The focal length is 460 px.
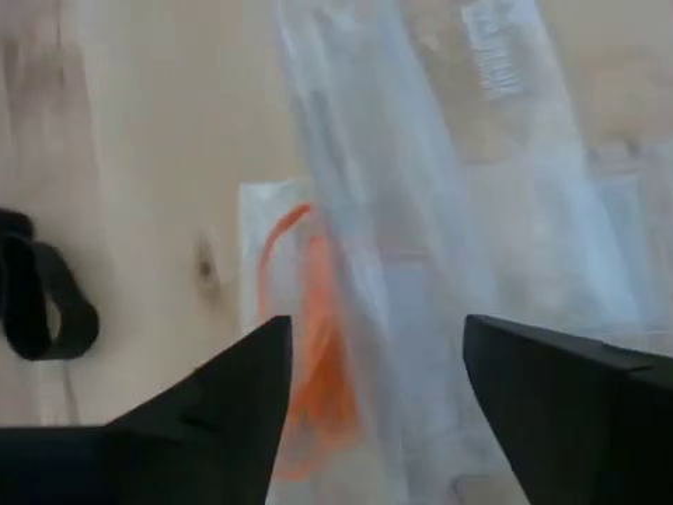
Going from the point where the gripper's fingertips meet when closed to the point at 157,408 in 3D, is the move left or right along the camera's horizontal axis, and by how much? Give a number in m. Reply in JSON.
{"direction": "left", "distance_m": 0.034}

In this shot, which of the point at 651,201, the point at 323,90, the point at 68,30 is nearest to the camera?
the point at 651,201

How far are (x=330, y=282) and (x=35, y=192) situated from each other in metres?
0.140

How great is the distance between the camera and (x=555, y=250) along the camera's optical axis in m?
0.146

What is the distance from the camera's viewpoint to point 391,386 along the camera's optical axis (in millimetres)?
150

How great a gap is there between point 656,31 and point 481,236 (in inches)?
3.54

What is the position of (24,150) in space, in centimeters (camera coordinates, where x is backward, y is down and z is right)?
(-20.3, -4.6, -14.1)

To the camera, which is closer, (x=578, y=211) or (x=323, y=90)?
(x=578, y=211)

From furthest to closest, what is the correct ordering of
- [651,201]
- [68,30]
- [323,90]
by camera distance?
[68,30] → [323,90] → [651,201]

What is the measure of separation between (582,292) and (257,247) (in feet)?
0.364

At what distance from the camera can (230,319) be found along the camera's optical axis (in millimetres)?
166

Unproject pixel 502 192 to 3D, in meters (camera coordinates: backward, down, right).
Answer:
(-0.153, -0.020, 0.056)

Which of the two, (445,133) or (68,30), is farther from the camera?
(68,30)

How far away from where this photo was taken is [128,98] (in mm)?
195

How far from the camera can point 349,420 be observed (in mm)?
151

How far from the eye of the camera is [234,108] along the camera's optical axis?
0.182 meters

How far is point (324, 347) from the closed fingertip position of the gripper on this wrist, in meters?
0.052

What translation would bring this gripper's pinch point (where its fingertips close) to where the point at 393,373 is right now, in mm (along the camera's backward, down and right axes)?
(-41, 21, 9)

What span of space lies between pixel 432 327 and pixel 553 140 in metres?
0.074

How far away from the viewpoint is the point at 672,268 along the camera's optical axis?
0.137 m

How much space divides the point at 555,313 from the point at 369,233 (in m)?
0.066

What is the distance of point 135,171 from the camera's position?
0.615 ft

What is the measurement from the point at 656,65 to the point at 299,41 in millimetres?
127

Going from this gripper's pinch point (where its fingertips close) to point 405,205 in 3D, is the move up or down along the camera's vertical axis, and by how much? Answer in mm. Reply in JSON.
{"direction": "up", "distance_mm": 35}

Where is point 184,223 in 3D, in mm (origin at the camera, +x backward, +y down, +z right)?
(-178, -11, -60)

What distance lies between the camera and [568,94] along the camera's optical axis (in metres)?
0.153

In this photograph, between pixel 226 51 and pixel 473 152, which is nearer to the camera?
pixel 473 152
